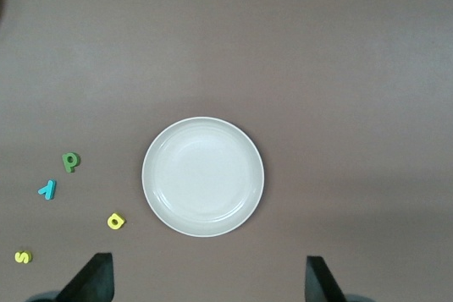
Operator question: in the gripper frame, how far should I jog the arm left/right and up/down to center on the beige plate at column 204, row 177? 35 millimeters left, 42 millimeters down
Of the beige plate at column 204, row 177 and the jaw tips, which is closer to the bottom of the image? the jaw tips
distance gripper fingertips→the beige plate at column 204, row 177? approx. 389 millimeters
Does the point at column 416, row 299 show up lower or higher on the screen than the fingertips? lower
